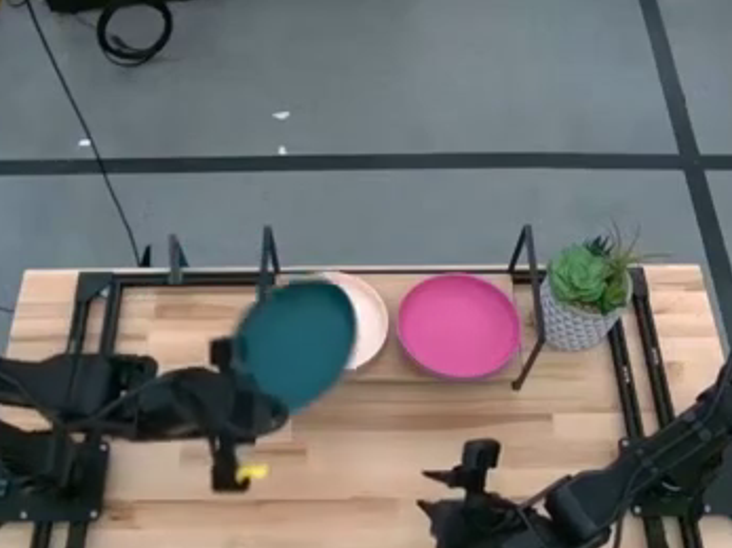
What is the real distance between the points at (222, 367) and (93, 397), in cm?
17.1
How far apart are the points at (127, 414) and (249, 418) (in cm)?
12.5
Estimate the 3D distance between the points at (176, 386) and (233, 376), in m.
0.090
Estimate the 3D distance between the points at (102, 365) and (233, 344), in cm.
15.4
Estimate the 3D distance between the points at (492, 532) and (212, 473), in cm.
33.8
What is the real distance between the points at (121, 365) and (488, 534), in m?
0.461
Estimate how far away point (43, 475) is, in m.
0.882
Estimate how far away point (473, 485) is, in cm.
84.6
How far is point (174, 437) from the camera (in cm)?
72.1
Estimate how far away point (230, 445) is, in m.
0.783
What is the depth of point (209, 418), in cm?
64.9
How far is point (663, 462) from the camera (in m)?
0.681
